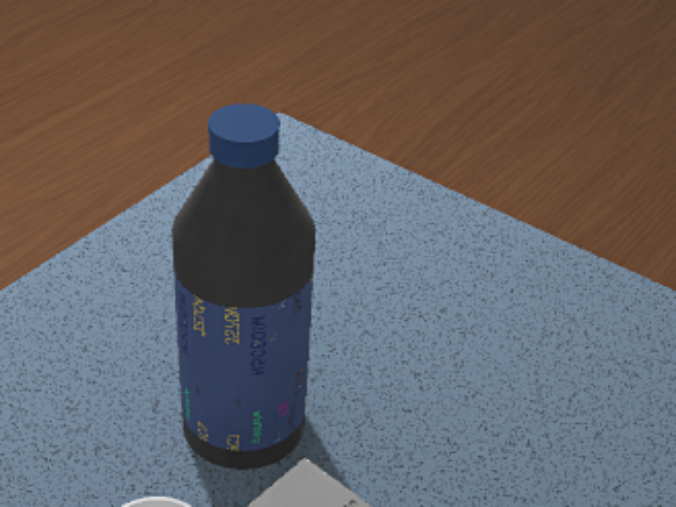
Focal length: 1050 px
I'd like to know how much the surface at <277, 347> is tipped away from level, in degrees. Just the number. 90
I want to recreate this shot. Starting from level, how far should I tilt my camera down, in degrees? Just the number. 39
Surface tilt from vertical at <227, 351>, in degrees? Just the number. 0
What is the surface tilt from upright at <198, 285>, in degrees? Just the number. 0
